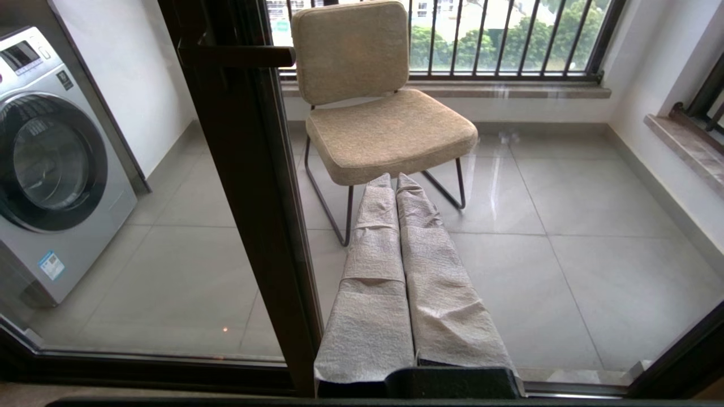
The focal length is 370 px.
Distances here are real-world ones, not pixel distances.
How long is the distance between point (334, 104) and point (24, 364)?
139.0cm

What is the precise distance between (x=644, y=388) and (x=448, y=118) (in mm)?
1040

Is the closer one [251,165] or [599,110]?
[251,165]

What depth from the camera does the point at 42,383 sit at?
43.58 inches

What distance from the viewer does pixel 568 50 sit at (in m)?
1.874

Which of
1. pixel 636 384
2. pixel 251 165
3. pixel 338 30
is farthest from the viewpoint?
pixel 338 30

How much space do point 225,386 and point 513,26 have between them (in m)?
1.969

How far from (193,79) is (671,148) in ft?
6.183

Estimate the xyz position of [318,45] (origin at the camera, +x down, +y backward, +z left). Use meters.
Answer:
(-0.669, -1.456, 0.180)

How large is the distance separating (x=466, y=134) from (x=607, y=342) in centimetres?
81.4

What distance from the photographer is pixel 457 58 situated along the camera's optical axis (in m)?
1.900

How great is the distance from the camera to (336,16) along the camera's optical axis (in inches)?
56.24

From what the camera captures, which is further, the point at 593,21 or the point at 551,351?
the point at 593,21

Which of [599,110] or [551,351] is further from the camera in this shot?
[599,110]

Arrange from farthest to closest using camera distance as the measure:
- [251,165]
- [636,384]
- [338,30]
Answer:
[338,30] > [636,384] > [251,165]

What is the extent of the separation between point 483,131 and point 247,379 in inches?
65.02

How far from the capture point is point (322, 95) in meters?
1.562

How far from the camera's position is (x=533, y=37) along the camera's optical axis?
1.823 meters

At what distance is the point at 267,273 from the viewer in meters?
0.659

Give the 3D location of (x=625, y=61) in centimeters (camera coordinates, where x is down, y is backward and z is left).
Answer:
(-76.1, -181.1, -130.9)

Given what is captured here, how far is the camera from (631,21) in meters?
1.712

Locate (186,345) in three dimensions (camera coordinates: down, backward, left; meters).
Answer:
(0.434, -1.208, 0.581)

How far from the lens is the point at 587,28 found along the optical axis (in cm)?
185.4
